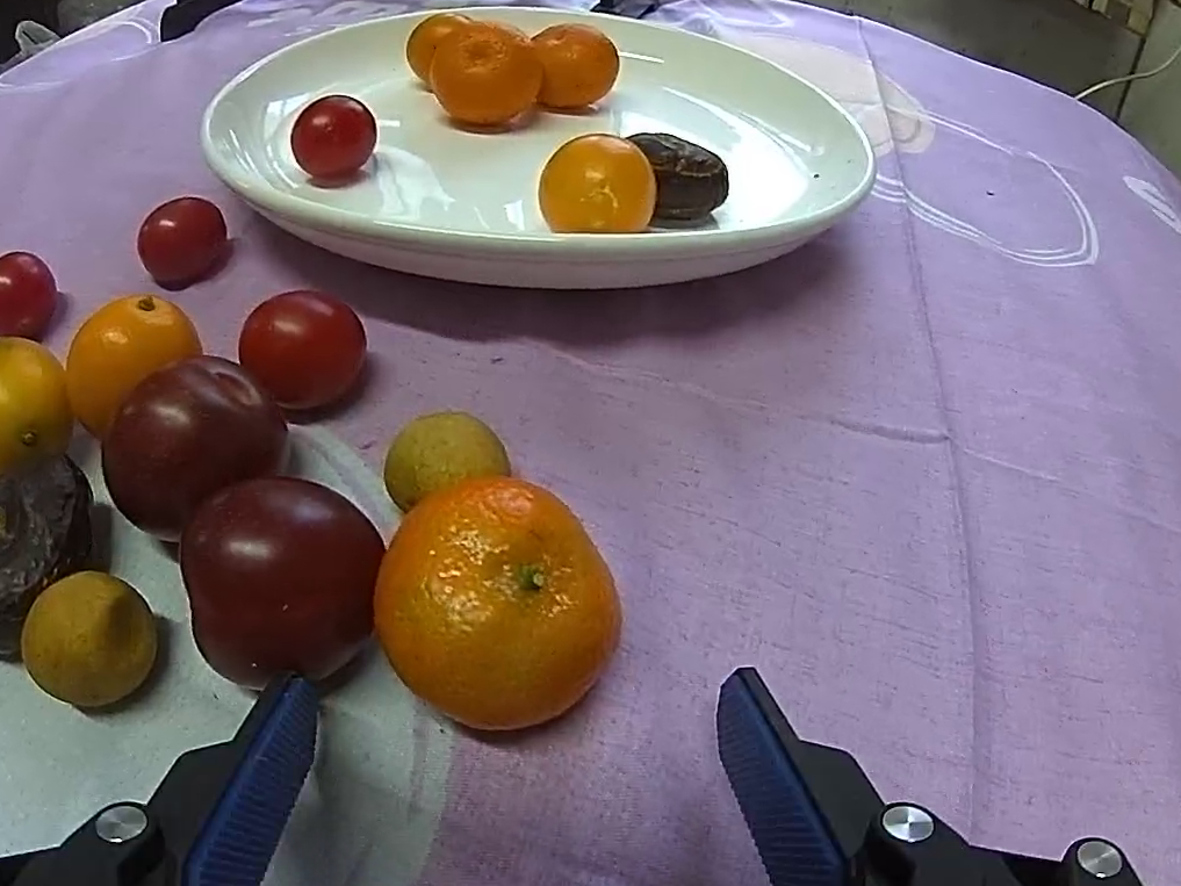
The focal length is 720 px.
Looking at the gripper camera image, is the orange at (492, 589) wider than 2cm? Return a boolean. true
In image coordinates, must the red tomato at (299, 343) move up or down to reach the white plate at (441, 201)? up
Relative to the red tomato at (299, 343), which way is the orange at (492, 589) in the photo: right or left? right
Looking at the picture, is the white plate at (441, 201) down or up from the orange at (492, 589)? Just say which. up
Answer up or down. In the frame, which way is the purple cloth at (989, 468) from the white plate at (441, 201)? down
